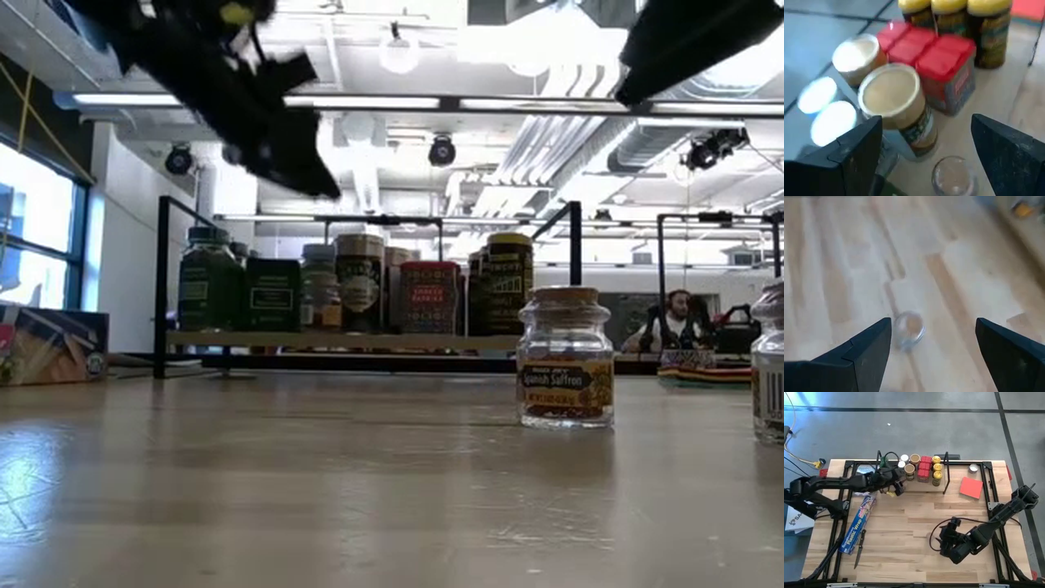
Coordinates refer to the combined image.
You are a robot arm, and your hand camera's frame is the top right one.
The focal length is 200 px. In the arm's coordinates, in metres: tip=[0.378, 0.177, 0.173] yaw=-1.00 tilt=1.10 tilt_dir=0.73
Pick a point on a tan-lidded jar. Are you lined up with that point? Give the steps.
Tan-lidded jar: pixel (892, 99)
Where the gripper would land if it went straight down: (945, 170)
Gap right in the image ~ -0.030 m
Gap up in the image ~ 0.043 m
Image right, in the arm's axes = (cos(yaw), sin(yaw)) = (cos(-1.00), sin(-1.00)) = (0.540, -0.841)
Image up, in the arm's axes = (-sin(yaw), cos(yaw)) = (0.841, 0.540)
Move = gap right * image right + gap up * image up = -0.030 * (0.540, -0.841) + 0.043 * (0.841, 0.540) = (0.020, 0.048) m
New position = tip + move = (0.378, 0.177) + (0.020, 0.048) = (0.398, 0.225) m
Distance to move = sqrt(0.020**2 + 0.048**2) = 0.052 m
Lined up (within 0.02 m)? 0.052 >= 0.02, so no
